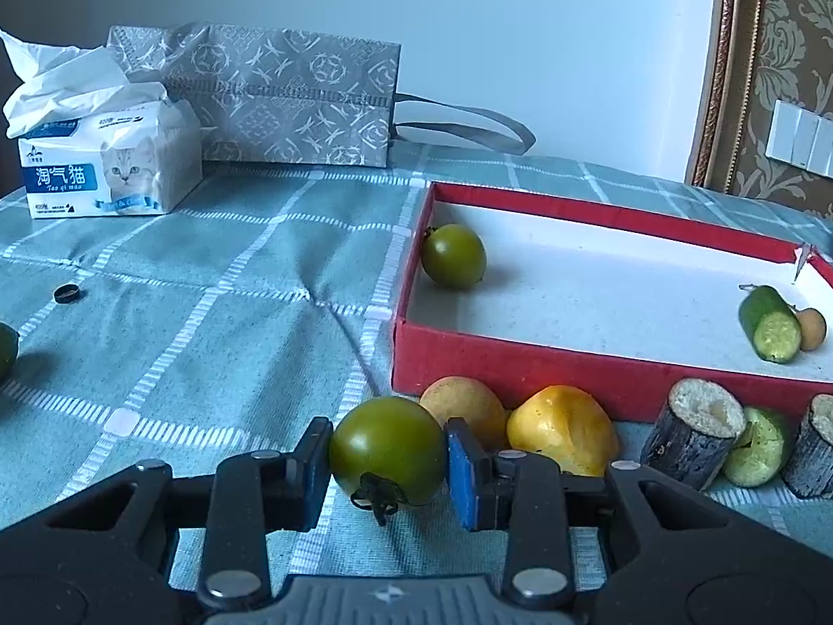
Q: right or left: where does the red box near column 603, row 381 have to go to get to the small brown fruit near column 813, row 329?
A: Right.
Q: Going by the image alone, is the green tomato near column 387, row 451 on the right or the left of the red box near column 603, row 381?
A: Left.
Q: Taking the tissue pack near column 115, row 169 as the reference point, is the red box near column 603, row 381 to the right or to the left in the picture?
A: Right.
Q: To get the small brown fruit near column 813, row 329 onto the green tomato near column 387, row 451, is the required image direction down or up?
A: Down.
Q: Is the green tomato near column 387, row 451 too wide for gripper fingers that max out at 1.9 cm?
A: Yes.
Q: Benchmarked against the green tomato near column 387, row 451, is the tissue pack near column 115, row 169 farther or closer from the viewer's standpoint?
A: Farther.
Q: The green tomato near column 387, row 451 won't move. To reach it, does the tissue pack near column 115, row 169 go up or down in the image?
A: Down.
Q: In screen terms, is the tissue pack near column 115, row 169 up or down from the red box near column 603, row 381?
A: Up.
